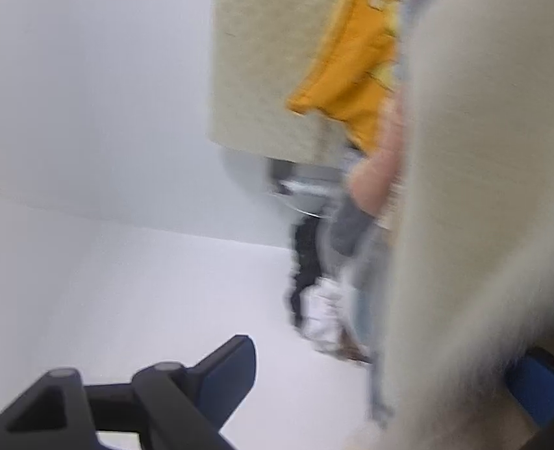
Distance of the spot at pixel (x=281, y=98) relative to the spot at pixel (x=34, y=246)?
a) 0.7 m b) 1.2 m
b) 1.2 m
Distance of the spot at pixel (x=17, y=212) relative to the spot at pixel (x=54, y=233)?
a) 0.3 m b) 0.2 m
a) 0.3 m
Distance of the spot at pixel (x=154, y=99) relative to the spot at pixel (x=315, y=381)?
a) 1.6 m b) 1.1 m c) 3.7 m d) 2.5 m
b) 1.1 m
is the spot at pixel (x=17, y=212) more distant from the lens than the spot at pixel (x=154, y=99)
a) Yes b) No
a) Yes
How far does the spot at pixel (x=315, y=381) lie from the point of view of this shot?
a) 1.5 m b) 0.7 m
a) 1.5 m
